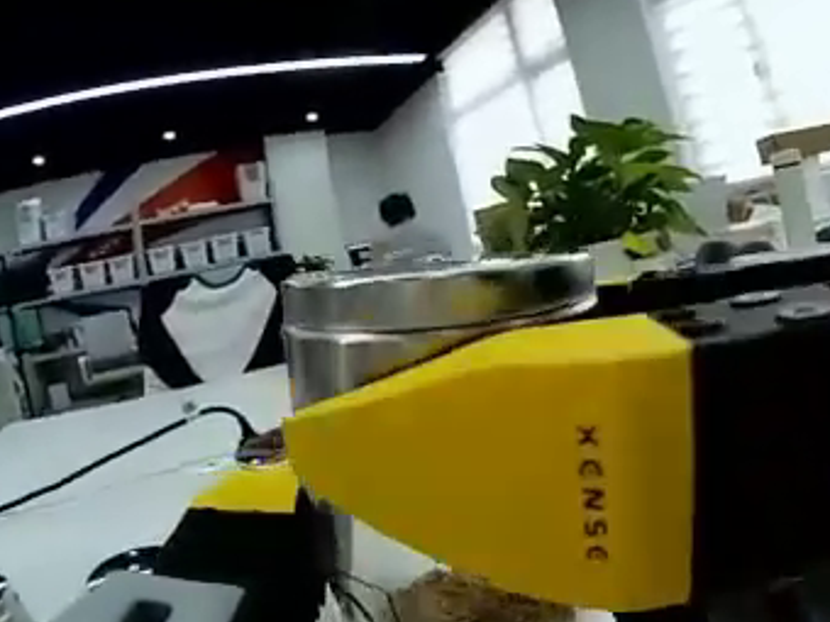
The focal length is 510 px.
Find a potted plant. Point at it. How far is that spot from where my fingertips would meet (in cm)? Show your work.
Where the fingertips would meet: at (456, 434), depth ≈ 12.4 cm
Potted plant: at (601, 193), depth ≈ 83.3 cm
Forward = object depth − fingertip depth = 83.3 − 12.4 = 70.9 cm
Right of the fingertips ≈ 22.7 cm
Down from the fingertips ≈ -12.2 cm
Straight-line distance = √(forward² + right² + down²) = √(70.9² + 22.7² + (-12.2)²) = 75.4 cm
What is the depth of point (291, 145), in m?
5.220
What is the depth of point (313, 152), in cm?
531.5
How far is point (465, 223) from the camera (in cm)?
456.3
